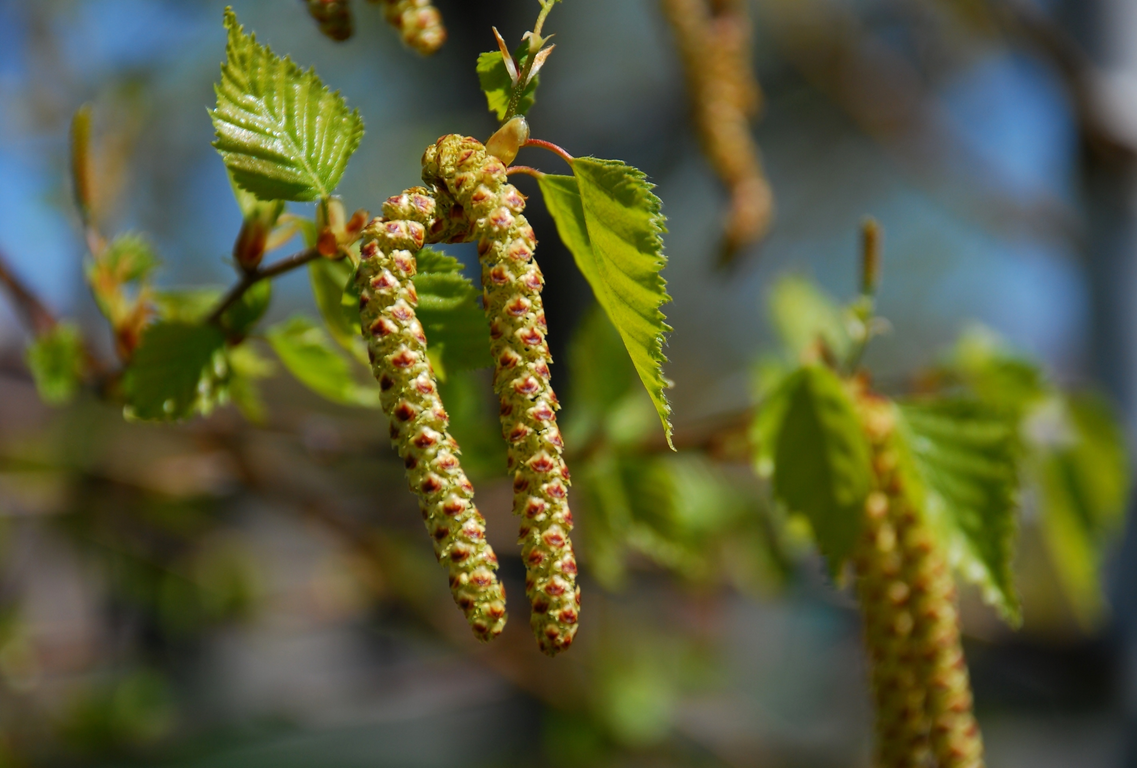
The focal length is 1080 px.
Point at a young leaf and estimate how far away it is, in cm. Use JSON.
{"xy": [620, 257], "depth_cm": 11.1}
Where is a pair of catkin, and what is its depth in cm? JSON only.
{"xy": [516, 386], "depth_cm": 10.0}
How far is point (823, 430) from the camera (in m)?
0.153
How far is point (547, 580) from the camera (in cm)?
9.8
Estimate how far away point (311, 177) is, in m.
0.116
